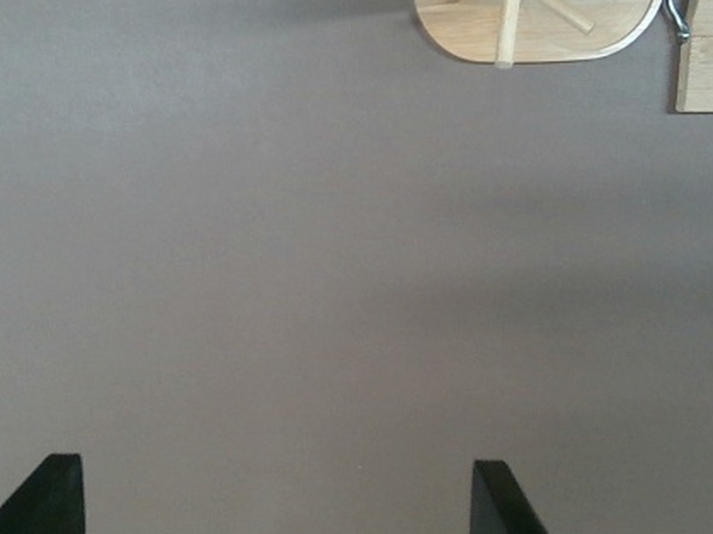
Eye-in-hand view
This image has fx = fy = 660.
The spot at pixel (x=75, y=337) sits 64.2 centimetres from the camera.
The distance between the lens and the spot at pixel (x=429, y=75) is 60.0 centimetres.
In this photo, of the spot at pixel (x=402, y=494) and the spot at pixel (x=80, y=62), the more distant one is the spot at pixel (x=402, y=494).
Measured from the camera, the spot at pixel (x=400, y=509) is 69.4 centimetres away.
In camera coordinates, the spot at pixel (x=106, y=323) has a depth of 64.0 centimetres.
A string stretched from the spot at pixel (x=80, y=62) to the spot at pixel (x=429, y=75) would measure 32.0 centimetres.
